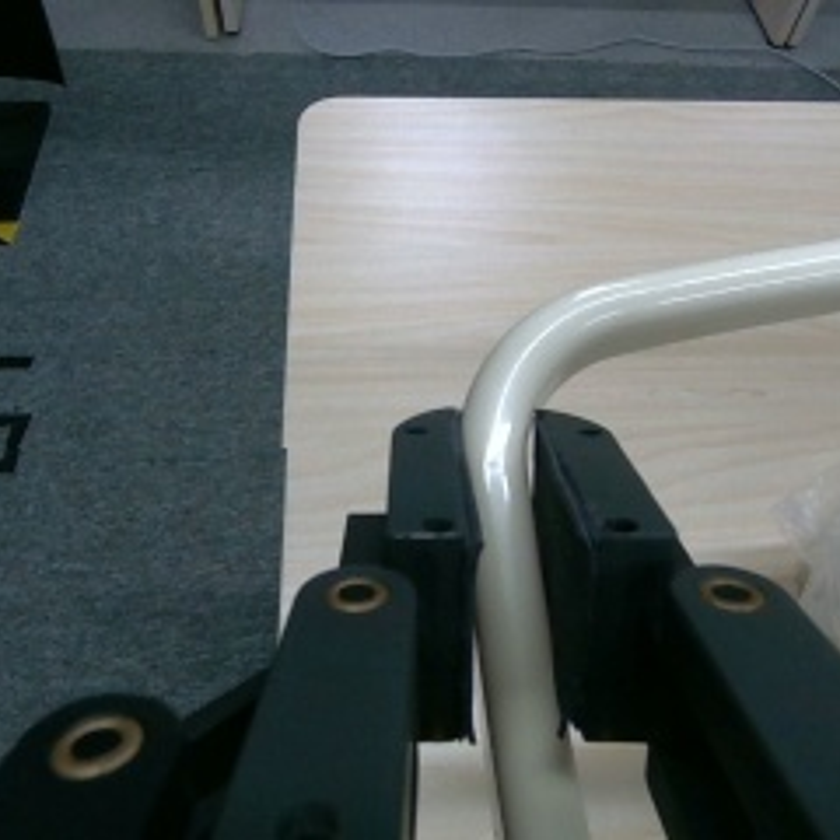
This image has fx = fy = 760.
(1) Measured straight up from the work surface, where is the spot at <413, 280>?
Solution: Its height is 0mm.
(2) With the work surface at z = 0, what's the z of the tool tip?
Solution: The drop is 164mm.
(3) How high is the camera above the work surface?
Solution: It's 263mm up.
